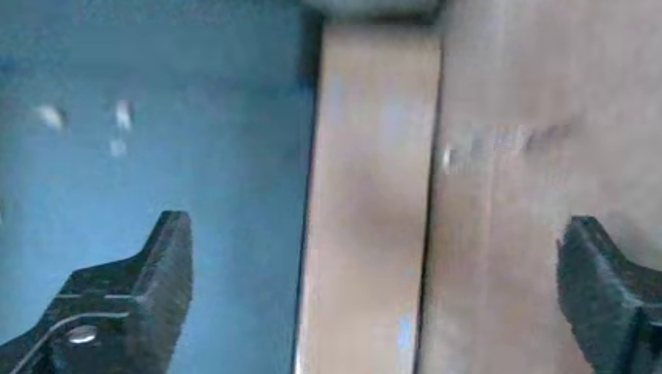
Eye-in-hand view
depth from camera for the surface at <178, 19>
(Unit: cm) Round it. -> Approximately 32 centimetres.
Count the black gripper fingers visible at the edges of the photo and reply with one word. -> Two
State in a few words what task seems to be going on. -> Moving an open gripper over brown panels
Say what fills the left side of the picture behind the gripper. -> It is a blue surface with a few small whitish spots on it.
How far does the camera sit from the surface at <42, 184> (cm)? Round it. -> Approximately 33 centimetres.
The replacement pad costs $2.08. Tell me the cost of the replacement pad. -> The replacement pad costs $2.08.
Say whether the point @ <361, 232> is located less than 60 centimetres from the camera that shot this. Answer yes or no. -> Yes.
